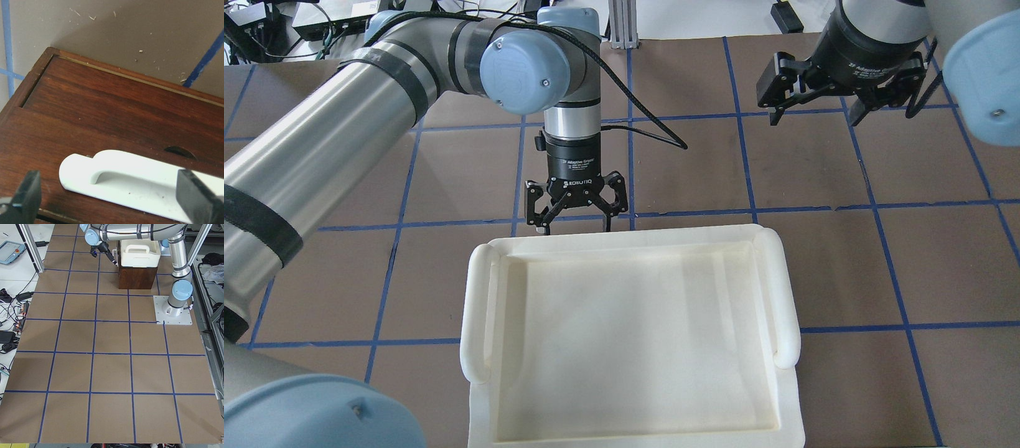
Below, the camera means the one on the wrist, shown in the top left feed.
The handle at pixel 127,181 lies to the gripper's right.
